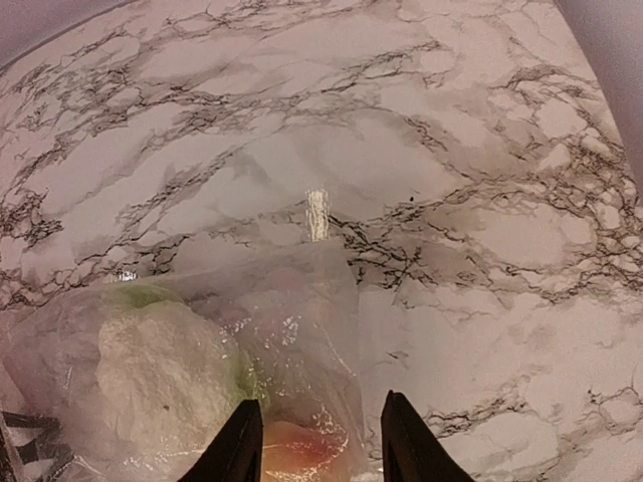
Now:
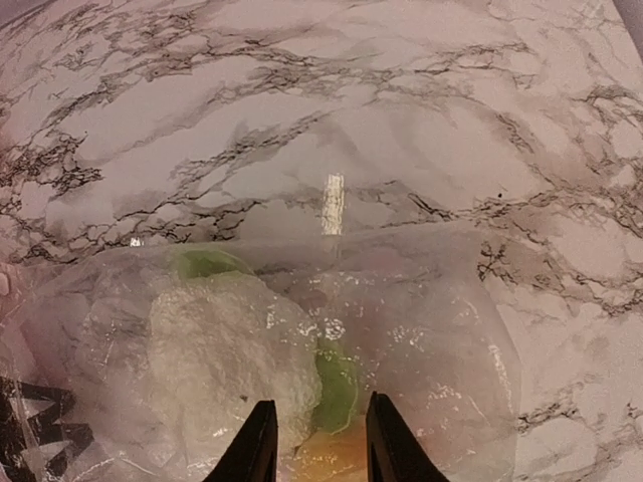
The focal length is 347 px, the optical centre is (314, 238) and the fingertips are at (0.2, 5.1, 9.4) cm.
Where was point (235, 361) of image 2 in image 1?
[155, 376]
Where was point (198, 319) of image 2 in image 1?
[127, 344]
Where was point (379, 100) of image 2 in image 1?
[287, 126]
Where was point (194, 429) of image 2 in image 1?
[127, 434]
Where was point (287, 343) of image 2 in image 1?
[202, 359]
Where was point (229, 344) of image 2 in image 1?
[151, 363]
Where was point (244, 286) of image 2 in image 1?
[167, 312]
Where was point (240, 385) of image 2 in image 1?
[162, 396]
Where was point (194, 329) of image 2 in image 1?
[124, 352]
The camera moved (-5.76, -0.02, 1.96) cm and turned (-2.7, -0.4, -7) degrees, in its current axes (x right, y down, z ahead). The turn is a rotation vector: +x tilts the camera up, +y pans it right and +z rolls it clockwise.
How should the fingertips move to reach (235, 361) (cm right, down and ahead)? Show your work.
Same point in image 1: (155, 376)
Lens distortion: too large to triangulate
Depth ≈ 15.5 cm
Right of the camera ≈ -3.7 cm
Down from the camera ≈ 5.9 cm
From the fingertips = (right, down, depth) - fingertips = (-3.7, 5.9, 15.5) - (0.2, 5.1, 9.4) = (-3.9, 0.8, 6.1) cm
Between the fingers? no
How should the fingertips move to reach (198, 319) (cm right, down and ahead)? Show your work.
Same point in image 1: (127, 344)
Lens distortion: too large to triangulate
Depth ≈ 16.5 cm
Right of the camera ≈ -5.8 cm
Down from the camera ≈ 4.1 cm
From the fingertips = (right, down, depth) - fingertips = (-5.8, 4.1, 16.5) - (0.2, 5.1, 9.4) = (-6.0, -1.0, 7.1) cm
Between the fingers? no
